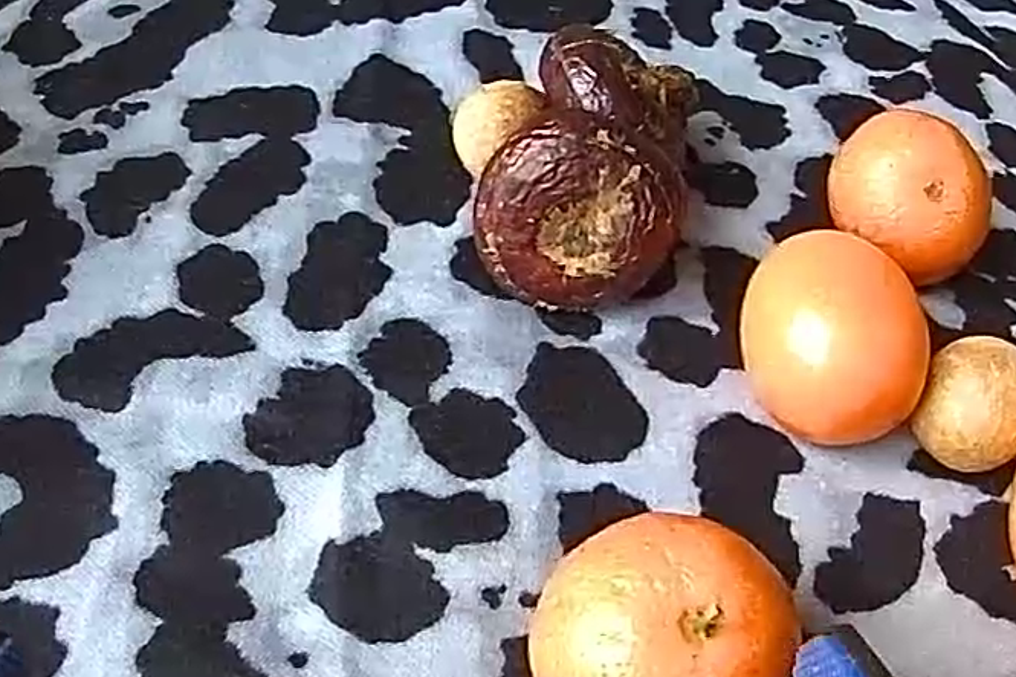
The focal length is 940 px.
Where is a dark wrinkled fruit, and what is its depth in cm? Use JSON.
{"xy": [582, 204], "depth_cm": 17.2}
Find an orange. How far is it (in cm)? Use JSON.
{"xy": [659, 631], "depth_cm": 11.8}
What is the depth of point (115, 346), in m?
0.18
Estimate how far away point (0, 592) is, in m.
0.15
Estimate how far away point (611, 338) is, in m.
0.18
